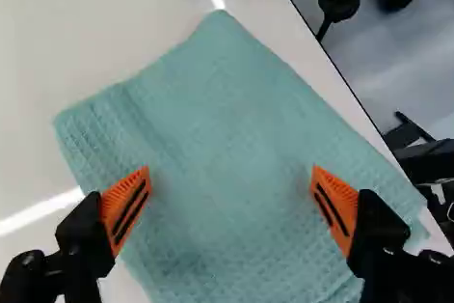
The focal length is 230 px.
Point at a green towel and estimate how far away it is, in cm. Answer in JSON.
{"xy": [234, 258], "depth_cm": 17.4}
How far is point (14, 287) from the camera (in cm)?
9.2
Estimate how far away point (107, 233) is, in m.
0.123
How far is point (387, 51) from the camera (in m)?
1.108
